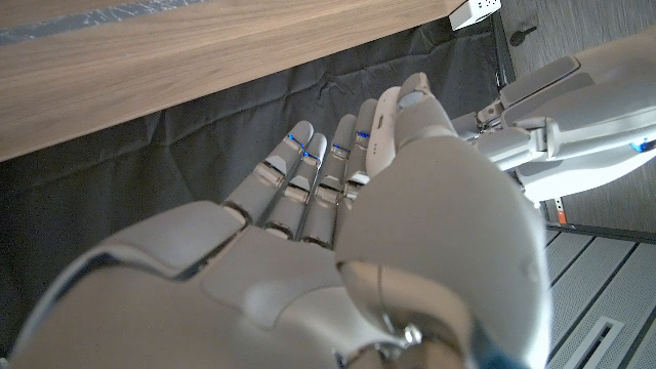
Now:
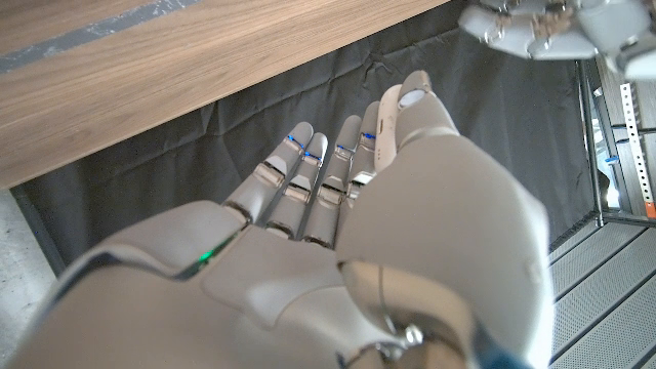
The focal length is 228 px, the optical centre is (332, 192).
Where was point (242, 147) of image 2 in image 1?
[191, 158]
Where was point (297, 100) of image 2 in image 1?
[252, 114]
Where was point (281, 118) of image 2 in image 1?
[234, 131]
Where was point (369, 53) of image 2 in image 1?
[323, 73]
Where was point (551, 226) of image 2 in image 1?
hidden
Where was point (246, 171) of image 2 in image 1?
[196, 183]
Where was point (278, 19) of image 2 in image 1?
[227, 38]
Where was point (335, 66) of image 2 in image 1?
[290, 83]
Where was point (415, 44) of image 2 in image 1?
[366, 68]
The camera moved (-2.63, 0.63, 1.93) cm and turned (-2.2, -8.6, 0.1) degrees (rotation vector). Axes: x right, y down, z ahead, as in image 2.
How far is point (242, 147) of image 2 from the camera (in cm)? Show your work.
In image 1: (191, 158)
Lens distortion: small
Corrected for the turn = (191, 158) rotated by (2.2, 8.6, -0.1) degrees = (234, 152)
Disparity in x = 234 − 242 = -8 px, too small to triangulate
Depth by eye ≈ 50.1 cm
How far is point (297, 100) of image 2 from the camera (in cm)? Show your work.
In image 1: (252, 114)
Lens distortion: small, but non-square pixels can throw off triangulation
Depth by eye ≈ 52.1 cm
